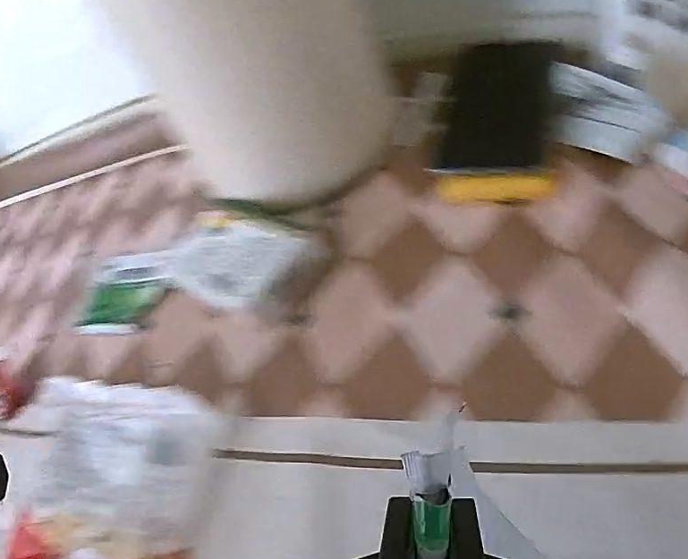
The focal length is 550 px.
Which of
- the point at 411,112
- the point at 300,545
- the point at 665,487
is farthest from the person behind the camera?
the point at 411,112

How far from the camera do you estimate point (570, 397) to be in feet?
0.884

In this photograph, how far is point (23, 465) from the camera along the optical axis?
1.245 ft

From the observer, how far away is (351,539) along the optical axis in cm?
26.4

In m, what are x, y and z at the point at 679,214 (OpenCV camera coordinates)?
(0.211, -0.049, 0.310)

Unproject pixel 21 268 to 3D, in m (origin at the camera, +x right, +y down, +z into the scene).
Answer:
(-0.372, -0.026, 0.563)

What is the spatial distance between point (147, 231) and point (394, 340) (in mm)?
288

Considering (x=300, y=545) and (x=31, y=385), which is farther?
(x=31, y=385)

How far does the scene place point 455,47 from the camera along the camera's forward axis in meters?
0.451

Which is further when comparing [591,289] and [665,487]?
[591,289]

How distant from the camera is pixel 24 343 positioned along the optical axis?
476 millimetres

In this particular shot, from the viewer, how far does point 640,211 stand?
0.325m

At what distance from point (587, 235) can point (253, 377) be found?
231mm

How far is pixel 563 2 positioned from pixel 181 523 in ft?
1.519

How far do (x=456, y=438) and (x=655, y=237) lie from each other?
0.179 meters

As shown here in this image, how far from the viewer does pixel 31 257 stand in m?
0.566

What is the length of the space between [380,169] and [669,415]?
27.9 centimetres

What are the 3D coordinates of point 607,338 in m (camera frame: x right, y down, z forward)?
(0.145, 0.030, 0.283)

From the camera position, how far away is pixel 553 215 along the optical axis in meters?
0.349

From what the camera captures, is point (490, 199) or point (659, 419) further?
point (490, 199)

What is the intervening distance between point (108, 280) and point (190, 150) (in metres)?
0.154

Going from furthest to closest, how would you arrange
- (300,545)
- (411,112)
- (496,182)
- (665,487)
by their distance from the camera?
(411,112) → (496,182) → (300,545) → (665,487)

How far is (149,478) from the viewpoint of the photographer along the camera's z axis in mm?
332
